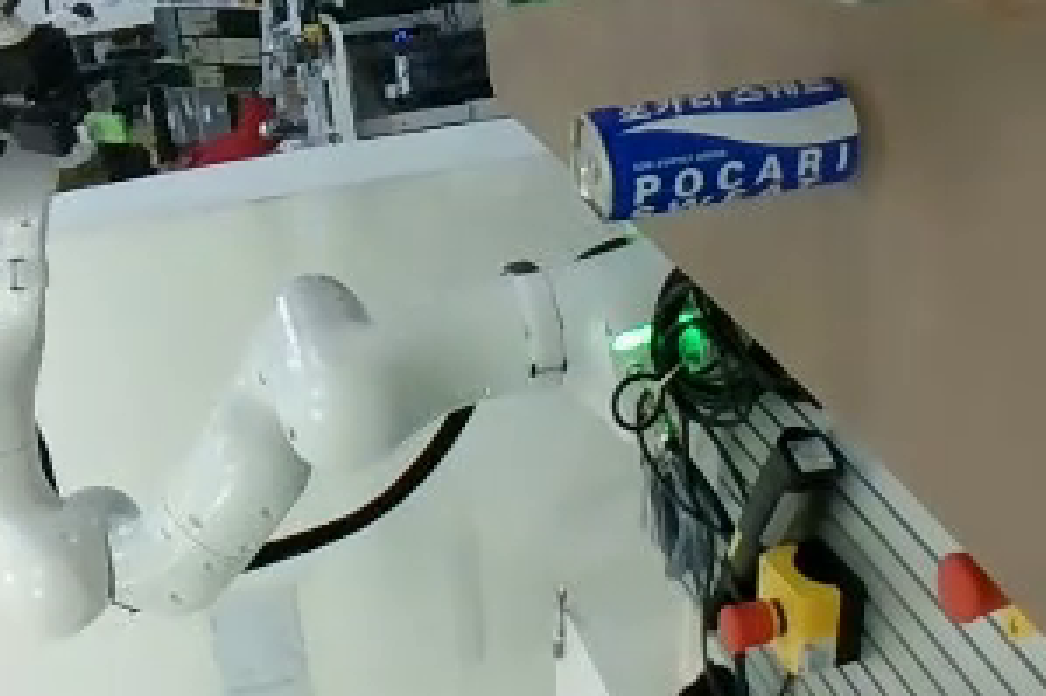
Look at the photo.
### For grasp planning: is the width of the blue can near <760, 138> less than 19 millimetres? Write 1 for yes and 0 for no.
0

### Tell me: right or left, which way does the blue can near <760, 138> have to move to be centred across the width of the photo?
Left

